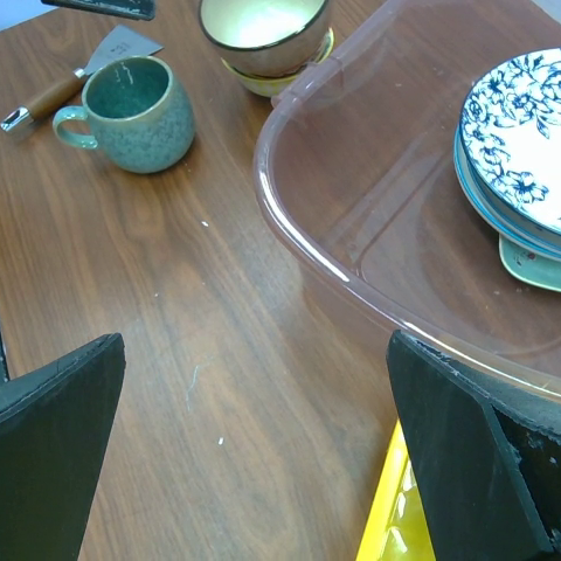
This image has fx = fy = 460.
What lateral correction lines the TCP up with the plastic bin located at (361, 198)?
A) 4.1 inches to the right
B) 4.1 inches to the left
A
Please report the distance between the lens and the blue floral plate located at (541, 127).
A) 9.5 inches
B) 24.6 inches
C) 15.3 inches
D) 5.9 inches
C
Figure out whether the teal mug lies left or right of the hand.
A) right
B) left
B
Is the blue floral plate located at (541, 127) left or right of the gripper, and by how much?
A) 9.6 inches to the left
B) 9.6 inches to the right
B
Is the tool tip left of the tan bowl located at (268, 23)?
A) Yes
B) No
A
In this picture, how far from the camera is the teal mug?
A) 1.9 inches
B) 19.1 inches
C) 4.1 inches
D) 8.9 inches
B
